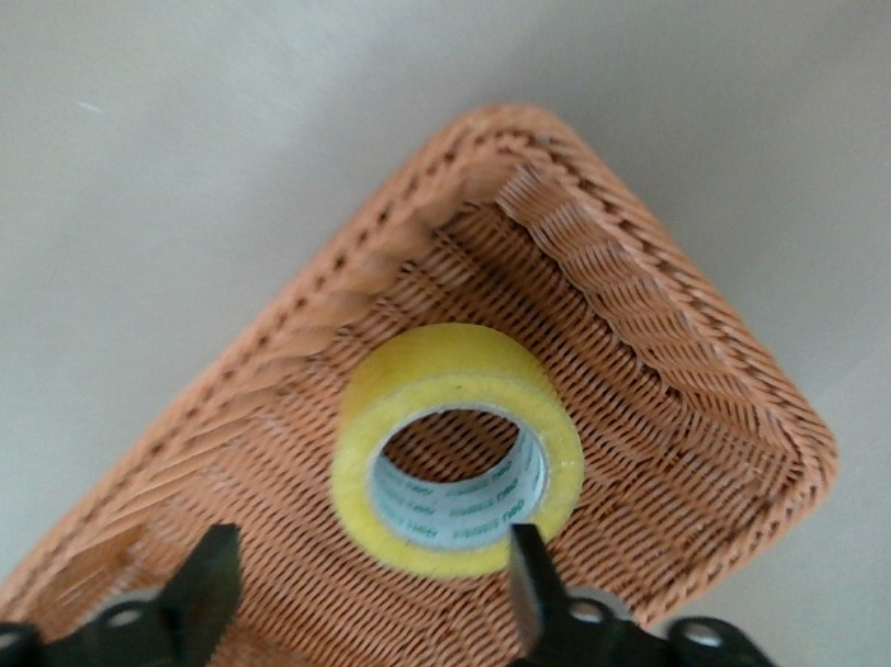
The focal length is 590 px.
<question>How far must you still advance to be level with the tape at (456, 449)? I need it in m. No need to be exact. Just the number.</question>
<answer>0.15</answer>
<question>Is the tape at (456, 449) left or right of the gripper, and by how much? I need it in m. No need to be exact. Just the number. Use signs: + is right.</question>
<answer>0.03</answer>
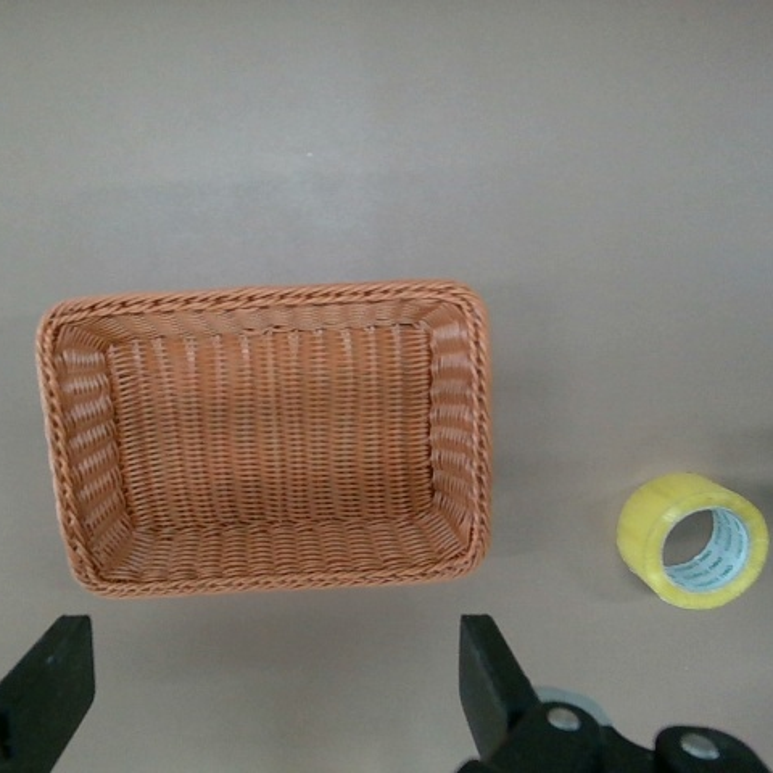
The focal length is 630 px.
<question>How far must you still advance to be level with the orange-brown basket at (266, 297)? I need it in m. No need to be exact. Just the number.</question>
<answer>0.31</answer>
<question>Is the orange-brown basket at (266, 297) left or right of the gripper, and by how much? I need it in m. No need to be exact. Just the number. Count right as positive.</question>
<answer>-0.03</answer>
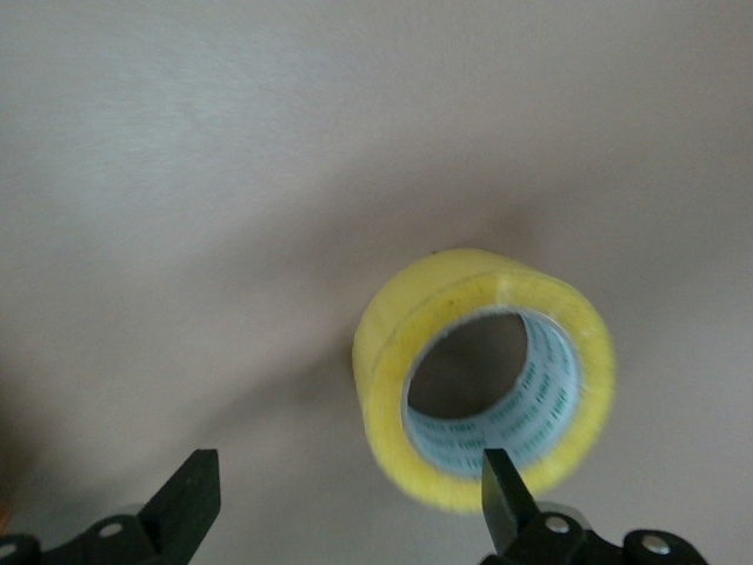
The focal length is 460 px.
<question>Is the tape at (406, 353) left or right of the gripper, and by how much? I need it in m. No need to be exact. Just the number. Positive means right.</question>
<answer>0.02</answer>
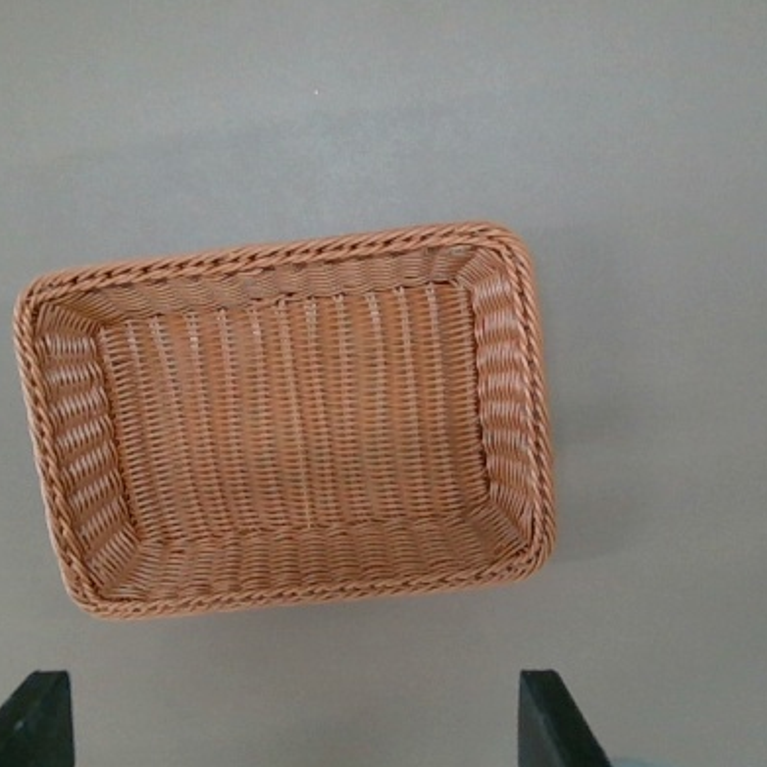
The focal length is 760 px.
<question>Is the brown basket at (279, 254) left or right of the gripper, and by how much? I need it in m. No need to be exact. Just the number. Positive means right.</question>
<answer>-0.03</answer>
